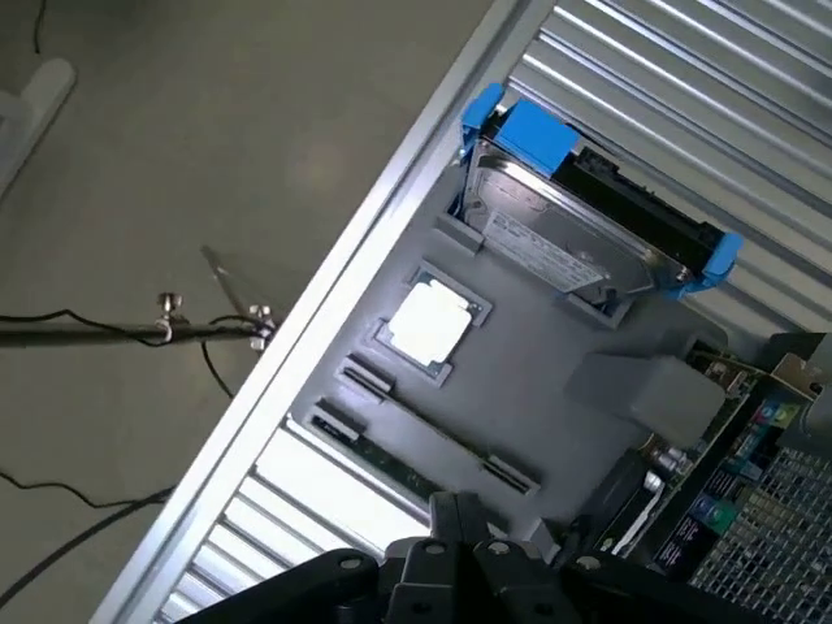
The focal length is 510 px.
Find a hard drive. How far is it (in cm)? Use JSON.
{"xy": [588, 230], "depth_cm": 20.0}
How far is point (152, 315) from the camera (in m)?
1.231
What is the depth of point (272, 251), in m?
1.220
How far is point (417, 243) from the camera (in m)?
0.345
